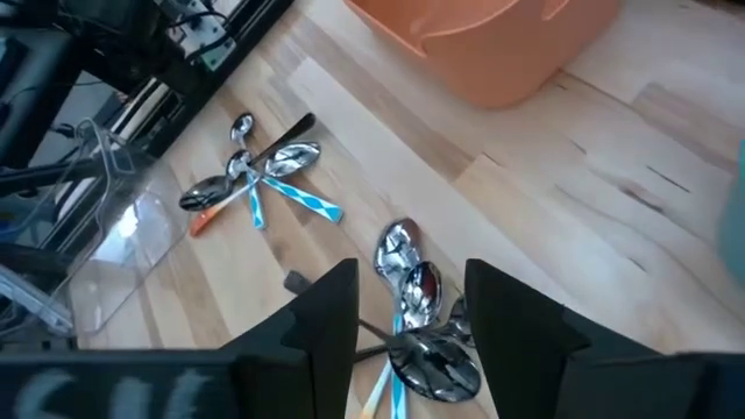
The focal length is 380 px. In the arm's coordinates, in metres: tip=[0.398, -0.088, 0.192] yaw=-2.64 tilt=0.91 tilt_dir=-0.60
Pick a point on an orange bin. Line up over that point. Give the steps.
Orange bin: at (492, 45)
Spot straight below the gripper: (527, 336)
Offset right in the picture ≈ 0.021 m (measured parallel to the ground, though from here the point appears left of the landing spot)
Offset up in the picture ≈ 0.164 m
Picture right, in the arm's axes = (cos(yaw), sin(yaw)) = (cos(-2.64), sin(-2.64)) = (-0.877, -0.481)
Picture up, in the arm's axes = (-sin(yaw), cos(yaw)) = (0.481, -0.877)
Move = offset right * picture right + offset up * picture up = 0.021 * (-0.877, -0.481) + 0.164 * (0.481, -0.877) = (0.060, -0.154) m
New position = tip + move = (0.398, -0.088) + (0.060, -0.154) = (0.458, -0.242) m
Distance to move = sqrt(0.060^2 + (-0.154)^2) = 0.165 m
Lined up to begin with (within 0.02 m)? 0.165 >= 0.02, so no
